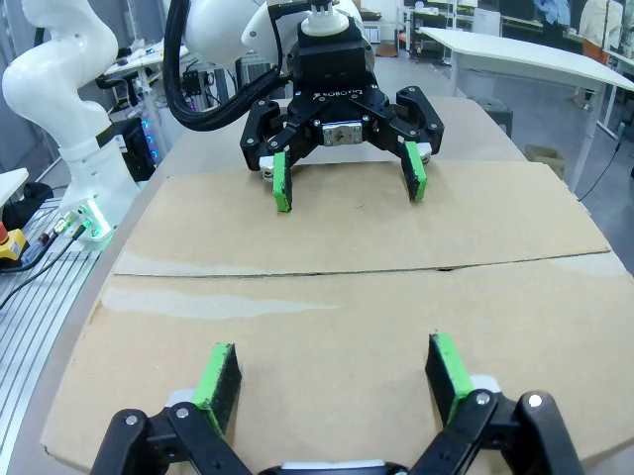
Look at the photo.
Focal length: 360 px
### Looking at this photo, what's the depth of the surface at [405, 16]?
Approximately 394.5 cm.

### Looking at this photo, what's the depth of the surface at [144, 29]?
Approximately 394.1 cm.

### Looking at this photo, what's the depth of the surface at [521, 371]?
Approximately 13.1 cm.

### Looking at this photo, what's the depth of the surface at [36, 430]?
Approximately 21.2 cm.

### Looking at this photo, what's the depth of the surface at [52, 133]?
Approximately 46.9 cm.

